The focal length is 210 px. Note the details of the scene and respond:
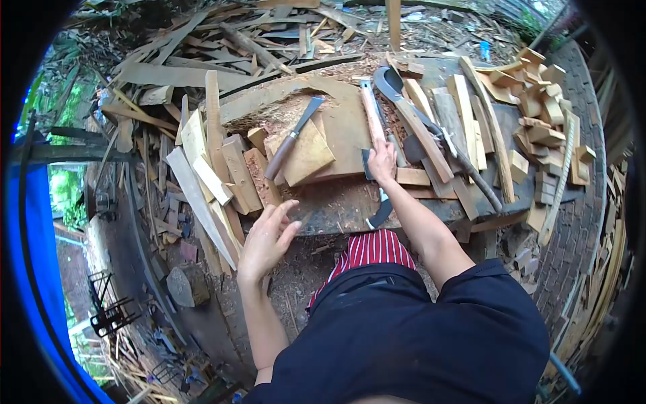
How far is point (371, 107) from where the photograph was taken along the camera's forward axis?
62.1 cm

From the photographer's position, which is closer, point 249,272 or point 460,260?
point 460,260

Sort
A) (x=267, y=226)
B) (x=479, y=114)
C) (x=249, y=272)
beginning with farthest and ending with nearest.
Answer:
(x=479, y=114), (x=267, y=226), (x=249, y=272)

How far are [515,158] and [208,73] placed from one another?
1.218 m

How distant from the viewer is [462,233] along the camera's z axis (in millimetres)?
1132

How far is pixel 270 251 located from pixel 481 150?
0.750m

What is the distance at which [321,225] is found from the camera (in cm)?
71.9

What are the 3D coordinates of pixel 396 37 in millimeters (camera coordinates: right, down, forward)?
(448, -1033, 923)

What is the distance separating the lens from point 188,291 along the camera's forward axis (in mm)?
1267

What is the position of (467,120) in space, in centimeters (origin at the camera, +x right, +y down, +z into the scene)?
(49.6, -28.9, 55.6)

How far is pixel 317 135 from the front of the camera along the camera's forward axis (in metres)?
0.514

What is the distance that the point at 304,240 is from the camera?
1.392 meters

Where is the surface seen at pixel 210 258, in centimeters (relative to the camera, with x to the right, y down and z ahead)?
(-44.0, 21.5, 68.4)

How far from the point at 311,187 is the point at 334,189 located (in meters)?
0.080

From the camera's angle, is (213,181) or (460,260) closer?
(460,260)

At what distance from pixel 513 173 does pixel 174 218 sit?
228.7 centimetres

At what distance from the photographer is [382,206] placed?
65.2 cm

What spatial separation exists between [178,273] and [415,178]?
5.817 ft

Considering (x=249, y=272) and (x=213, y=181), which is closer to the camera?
(x=249, y=272)

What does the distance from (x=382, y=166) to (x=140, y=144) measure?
5.924 feet

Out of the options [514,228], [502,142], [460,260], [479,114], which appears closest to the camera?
[460,260]

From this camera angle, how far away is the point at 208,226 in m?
0.659

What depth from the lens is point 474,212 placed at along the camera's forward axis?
0.604 meters
